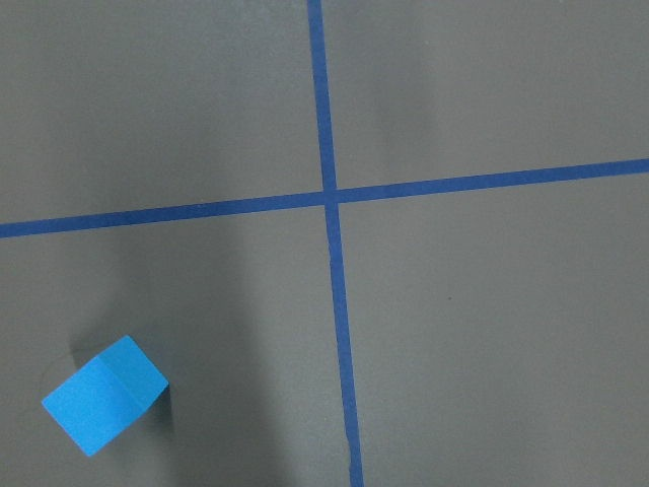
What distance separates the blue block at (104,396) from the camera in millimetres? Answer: ~296 mm
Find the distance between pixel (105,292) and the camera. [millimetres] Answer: ~345 mm
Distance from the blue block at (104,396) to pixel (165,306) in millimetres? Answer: ~74 mm
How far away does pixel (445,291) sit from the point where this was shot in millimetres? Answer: ~350 mm
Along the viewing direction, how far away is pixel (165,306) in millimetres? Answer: ~347 mm
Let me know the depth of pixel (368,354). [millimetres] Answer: ~352 mm
